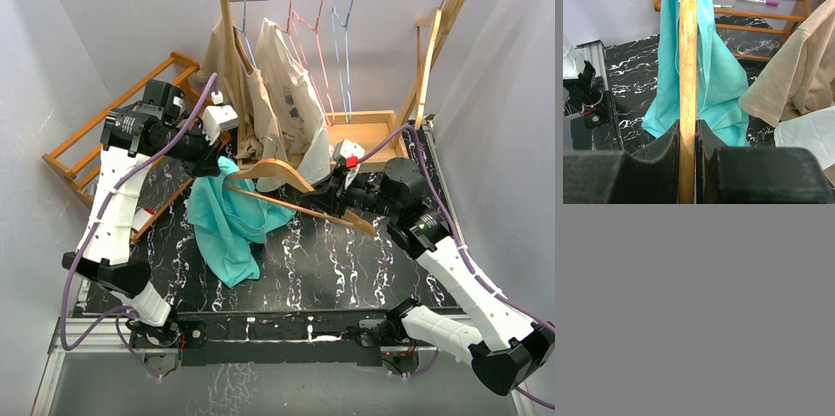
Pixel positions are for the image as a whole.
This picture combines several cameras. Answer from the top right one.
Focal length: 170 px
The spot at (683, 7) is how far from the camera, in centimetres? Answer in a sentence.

The spot at (683, 7) lies at roughly 10.1 centimetres from the camera.

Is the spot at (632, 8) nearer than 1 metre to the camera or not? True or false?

true

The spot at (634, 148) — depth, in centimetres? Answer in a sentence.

The spot at (634, 148) sits 46.3 centimetres from the camera.

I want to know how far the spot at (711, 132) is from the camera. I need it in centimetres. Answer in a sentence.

Looking through the camera, the spot at (711, 132) is about 10.7 centimetres away.

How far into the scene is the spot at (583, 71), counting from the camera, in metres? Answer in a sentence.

The depth of the spot at (583, 71) is 0.428 metres.

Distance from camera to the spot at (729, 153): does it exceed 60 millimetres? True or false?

false

